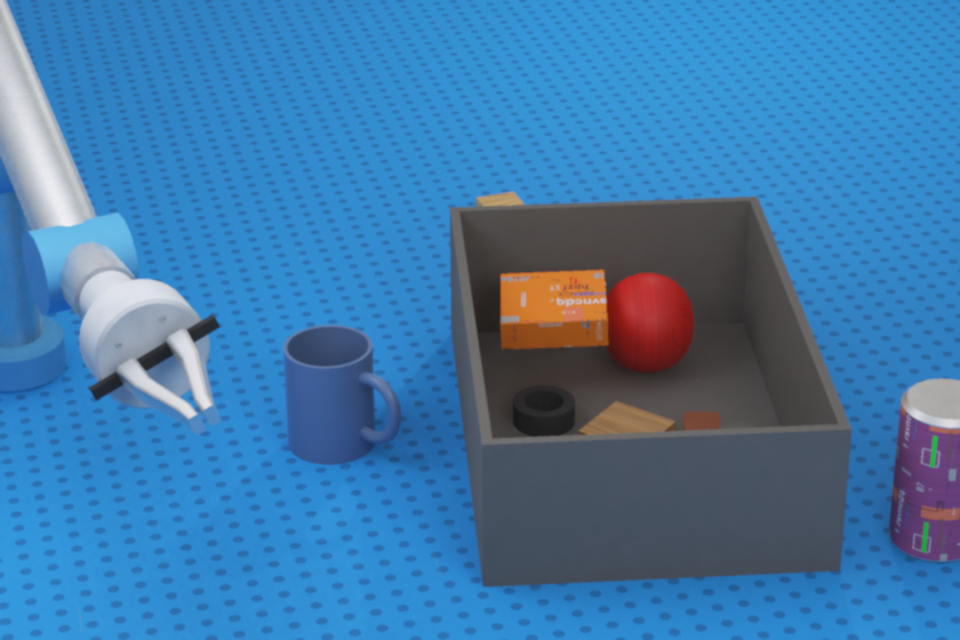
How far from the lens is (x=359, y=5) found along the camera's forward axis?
2708mm

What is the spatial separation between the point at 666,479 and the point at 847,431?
0.430 ft

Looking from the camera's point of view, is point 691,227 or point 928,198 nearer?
point 691,227

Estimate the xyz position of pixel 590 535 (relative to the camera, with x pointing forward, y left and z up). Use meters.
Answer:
(1.669, -0.079, -0.154)

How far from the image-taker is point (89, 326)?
5.198 feet

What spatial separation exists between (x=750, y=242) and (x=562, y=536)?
16.22 inches

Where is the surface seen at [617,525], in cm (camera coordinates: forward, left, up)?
(166.7, -9.8, -14.6)

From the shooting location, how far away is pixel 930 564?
67.17 inches

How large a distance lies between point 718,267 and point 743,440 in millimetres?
379

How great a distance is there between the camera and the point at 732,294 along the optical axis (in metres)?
2.01

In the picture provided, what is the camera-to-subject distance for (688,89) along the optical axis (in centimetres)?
248.5

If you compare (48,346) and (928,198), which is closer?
(48,346)

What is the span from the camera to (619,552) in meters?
1.68

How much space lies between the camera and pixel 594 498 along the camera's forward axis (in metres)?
1.66

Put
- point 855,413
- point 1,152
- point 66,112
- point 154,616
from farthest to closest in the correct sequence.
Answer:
point 66,112 → point 855,413 → point 1,152 → point 154,616

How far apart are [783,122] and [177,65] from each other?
0.66m

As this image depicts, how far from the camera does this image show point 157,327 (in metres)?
1.58
